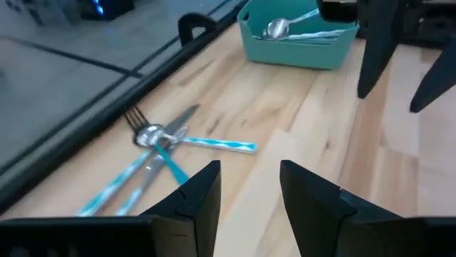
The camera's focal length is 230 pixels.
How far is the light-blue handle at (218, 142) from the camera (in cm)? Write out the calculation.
True size ≈ 9.8 cm
Edge pixels: (185, 138), (256, 148)
Size in pixels = √((256 - 185)² + (148 - 138)²) = 72 px
Depth = focal length × true size / size in pixels = 230 × 9.8 / 72 = 31.3 cm
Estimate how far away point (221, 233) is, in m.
0.232
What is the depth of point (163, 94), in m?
0.394
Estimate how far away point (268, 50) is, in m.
0.413
